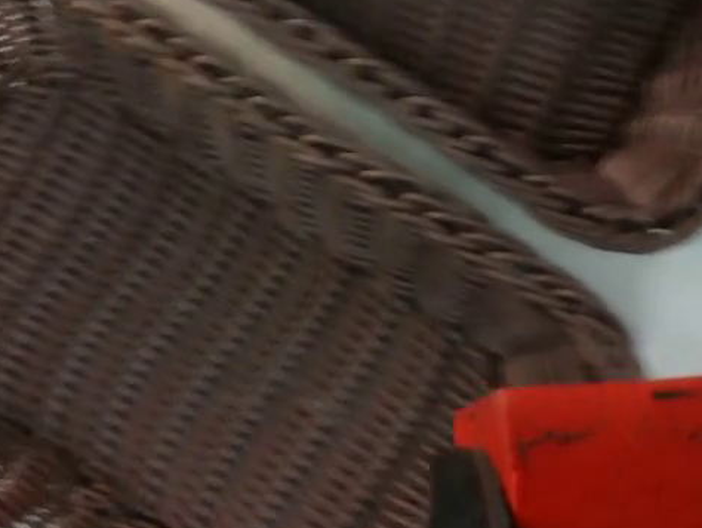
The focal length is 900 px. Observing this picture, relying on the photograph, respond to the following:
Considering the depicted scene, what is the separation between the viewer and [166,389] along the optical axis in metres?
0.341

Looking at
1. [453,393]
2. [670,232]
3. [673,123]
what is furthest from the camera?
[453,393]

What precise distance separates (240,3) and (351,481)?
17.3 cm

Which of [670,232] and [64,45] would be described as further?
[64,45]

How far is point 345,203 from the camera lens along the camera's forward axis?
30.9 centimetres

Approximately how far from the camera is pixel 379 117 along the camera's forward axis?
13.38 inches

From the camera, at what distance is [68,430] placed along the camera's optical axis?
34.0 cm

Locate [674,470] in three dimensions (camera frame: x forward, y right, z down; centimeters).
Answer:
(9.9, 3.5, 2.3)

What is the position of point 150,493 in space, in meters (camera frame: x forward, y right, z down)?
(0.336, -0.074, 0.085)

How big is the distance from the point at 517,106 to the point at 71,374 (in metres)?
0.197

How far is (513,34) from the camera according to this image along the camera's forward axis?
34.7cm

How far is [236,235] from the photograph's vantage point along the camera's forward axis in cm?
34.6

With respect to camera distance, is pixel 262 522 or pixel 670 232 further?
pixel 262 522

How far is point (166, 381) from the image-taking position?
0.341m

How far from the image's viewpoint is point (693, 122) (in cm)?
30.4

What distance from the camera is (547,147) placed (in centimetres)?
34.3

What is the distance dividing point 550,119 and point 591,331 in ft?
0.319

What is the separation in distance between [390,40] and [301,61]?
0.208 ft

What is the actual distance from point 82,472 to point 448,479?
0.263m

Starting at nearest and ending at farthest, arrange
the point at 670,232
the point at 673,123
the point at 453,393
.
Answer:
1. the point at 670,232
2. the point at 673,123
3. the point at 453,393

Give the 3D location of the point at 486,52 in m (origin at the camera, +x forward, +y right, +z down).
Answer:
(0.346, 0.052, -0.081)

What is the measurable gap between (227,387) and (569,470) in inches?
9.90

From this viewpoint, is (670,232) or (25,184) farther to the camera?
(25,184)
